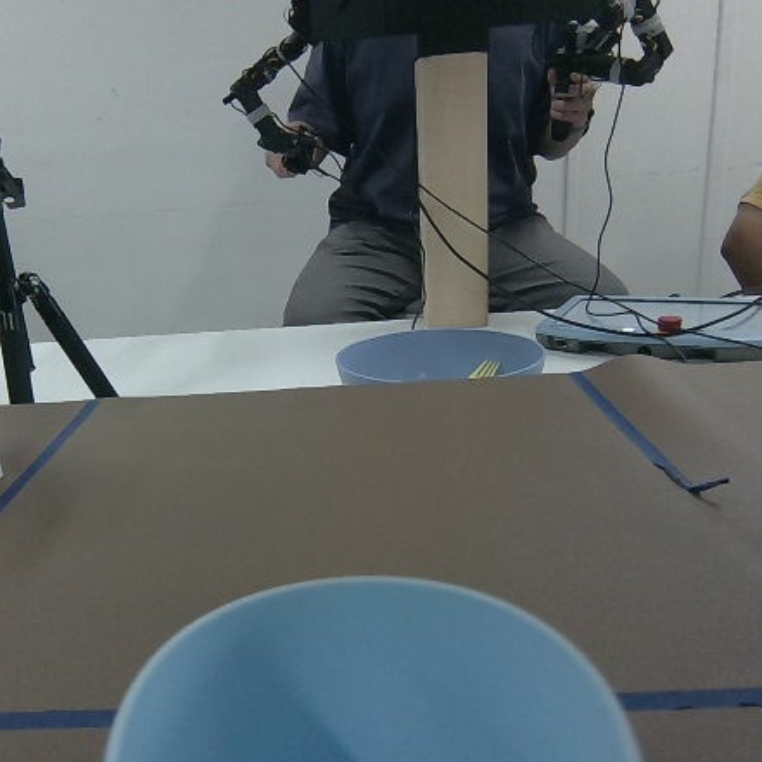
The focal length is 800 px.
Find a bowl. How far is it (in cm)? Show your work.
Location: (425, 353)
Edge pixels: (335, 360), (541, 348)
Size in the image = sqrt((541 - 335)**2 + (360 - 348)**2) = 206 px
Actual size ~ 19.8 cm
Depth = focal length * actual size / size in the image = 800 * 19.8 / 206 = 76.9 cm
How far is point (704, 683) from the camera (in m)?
0.297
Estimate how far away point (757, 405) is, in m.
0.562
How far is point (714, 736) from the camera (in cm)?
27.1
